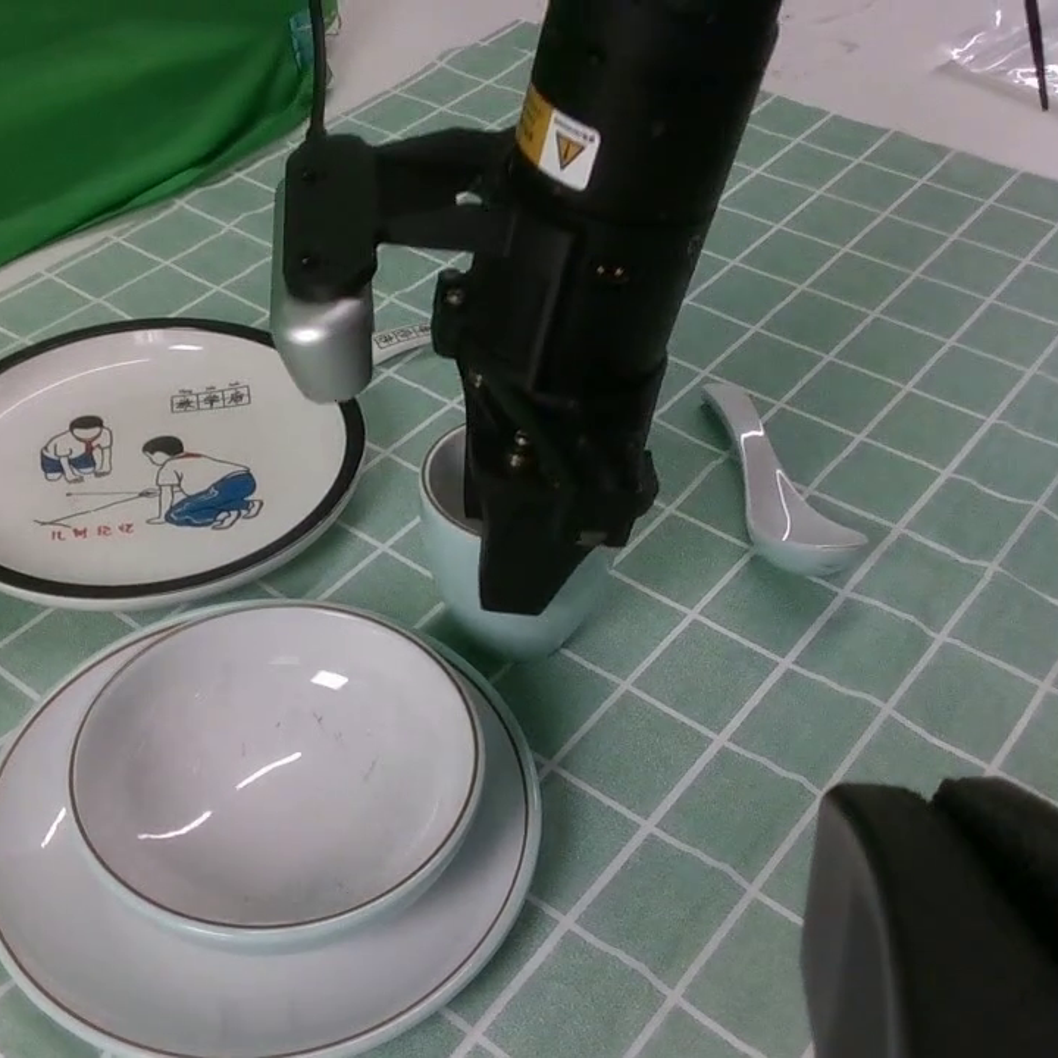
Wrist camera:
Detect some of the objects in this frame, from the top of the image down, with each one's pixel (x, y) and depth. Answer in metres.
- white spoon: [782, 528]; 0.534 m
- white bowl: [290, 775]; 0.451 m

